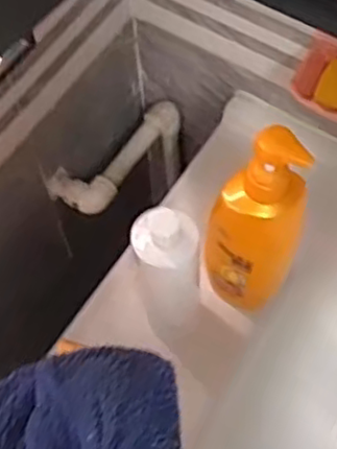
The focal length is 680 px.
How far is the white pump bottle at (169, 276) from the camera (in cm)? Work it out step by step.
Edge pixels: (164, 205), (164, 342)
Real span ≈ 12.6 cm
Apparent span = 342 - 205 = 137 px
Distance from the camera = focal length × real span / apparent span = 680 × 12.6 / 137 = 62.5 cm
